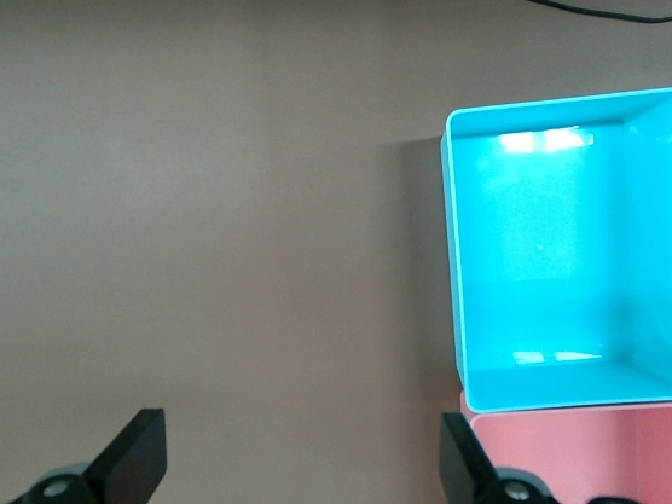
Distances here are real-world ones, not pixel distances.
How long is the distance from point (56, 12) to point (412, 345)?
605mm

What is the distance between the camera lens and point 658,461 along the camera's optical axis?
547 millimetres

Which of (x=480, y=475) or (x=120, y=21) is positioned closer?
(x=480, y=475)

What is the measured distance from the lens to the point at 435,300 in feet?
1.901

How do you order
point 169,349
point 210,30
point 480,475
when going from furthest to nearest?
1. point 169,349
2. point 210,30
3. point 480,475

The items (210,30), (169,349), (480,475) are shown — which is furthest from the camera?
(169,349)

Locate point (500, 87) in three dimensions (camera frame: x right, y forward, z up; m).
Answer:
(0.195, 0.550, 0.195)

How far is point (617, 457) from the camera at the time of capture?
57.7 cm

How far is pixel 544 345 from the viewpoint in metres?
0.579

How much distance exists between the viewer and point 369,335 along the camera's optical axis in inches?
23.19

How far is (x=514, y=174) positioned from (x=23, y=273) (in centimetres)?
63.7

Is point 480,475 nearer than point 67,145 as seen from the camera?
Yes

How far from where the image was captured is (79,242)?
600 mm

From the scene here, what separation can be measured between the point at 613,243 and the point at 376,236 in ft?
0.939

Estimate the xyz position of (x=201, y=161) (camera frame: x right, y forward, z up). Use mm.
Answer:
(-167, 581, 113)

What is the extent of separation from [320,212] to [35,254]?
1.237 ft

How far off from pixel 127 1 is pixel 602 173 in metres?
0.611

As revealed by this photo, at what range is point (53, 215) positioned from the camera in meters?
0.599

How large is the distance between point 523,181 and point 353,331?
0.908 ft

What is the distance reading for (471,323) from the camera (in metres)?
0.583

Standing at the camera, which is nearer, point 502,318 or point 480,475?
point 480,475

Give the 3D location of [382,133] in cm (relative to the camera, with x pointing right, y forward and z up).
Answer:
(5.6, 56.4, 14.3)

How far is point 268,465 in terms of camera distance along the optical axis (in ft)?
2.015
